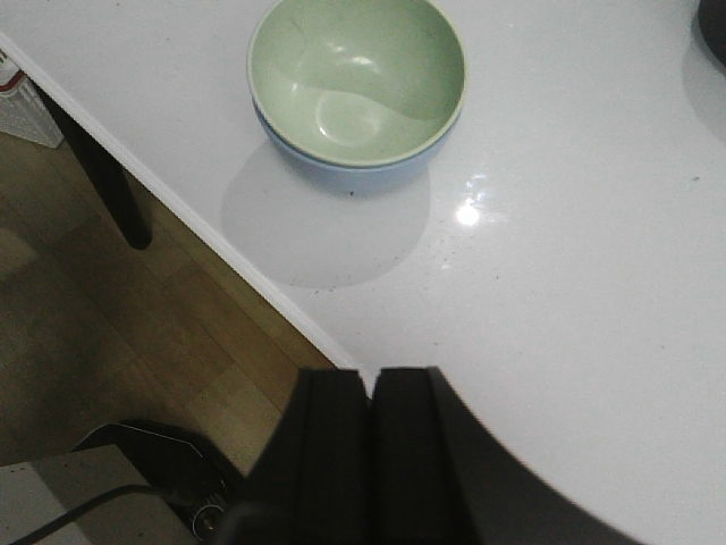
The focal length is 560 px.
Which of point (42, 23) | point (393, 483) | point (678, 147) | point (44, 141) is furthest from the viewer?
point (44, 141)

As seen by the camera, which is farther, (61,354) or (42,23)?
(61,354)

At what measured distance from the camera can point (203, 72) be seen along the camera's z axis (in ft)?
1.434

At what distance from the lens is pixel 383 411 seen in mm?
98

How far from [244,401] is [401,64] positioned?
85.0 centimetres

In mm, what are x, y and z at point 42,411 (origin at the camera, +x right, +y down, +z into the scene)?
(-602, 289, 1072)

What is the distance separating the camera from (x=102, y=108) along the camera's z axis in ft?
1.372

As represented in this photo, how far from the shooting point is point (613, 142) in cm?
41.3

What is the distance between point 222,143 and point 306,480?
35.7cm

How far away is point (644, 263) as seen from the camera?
36.6cm

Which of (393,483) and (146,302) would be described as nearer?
(393,483)

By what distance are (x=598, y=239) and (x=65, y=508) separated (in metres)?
0.632

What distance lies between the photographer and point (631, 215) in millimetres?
383

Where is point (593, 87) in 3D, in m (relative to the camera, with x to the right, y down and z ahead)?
(0.182, -0.133, 0.437)

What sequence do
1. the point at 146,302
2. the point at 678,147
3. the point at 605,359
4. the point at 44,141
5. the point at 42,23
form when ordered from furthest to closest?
1. the point at 44,141
2. the point at 146,302
3. the point at 42,23
4. the point at 678,147
5. the point at 605,359

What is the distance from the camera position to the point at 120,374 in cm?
111.0

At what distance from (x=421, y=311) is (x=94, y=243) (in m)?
1.091

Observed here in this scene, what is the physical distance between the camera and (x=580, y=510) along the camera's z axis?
0.241 ft

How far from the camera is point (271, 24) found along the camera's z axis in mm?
350

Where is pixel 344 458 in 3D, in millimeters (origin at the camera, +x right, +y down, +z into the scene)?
(-2, 30, 85)

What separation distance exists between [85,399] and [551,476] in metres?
1.015

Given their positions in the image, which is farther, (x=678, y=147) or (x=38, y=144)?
(x=38, y=144)

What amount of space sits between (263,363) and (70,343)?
39.1 cm
